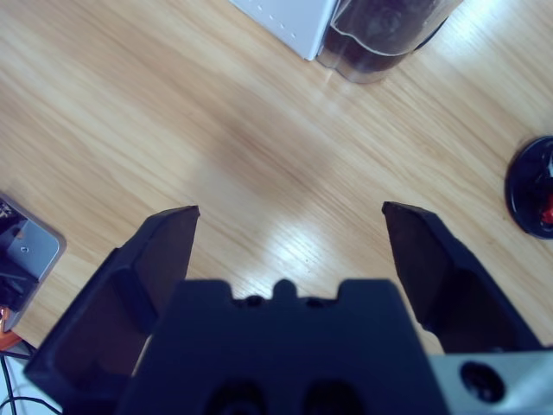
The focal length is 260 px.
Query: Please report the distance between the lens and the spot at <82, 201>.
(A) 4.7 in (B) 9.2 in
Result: (B)
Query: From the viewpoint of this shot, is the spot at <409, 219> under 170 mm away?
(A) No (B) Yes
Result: (B)
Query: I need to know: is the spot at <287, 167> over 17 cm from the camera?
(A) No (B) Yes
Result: (B)
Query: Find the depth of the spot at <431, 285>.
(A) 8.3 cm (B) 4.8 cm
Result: (A)
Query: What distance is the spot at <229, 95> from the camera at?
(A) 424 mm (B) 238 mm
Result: (B)
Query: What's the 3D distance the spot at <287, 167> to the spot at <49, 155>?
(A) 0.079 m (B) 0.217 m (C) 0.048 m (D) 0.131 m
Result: (B)
